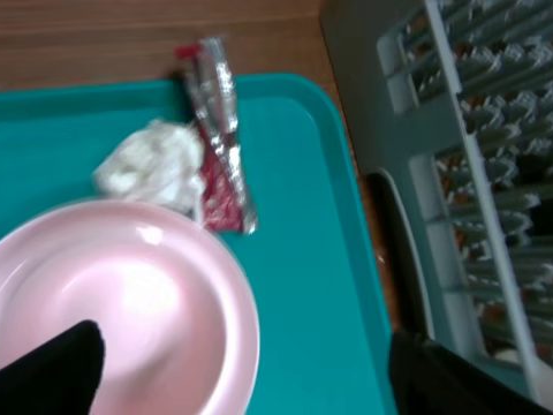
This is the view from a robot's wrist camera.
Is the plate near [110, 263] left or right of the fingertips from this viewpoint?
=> left
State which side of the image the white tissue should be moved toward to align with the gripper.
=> right
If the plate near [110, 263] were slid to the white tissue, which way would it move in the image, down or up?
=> up
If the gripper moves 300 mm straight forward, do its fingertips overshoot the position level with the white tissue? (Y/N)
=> Y
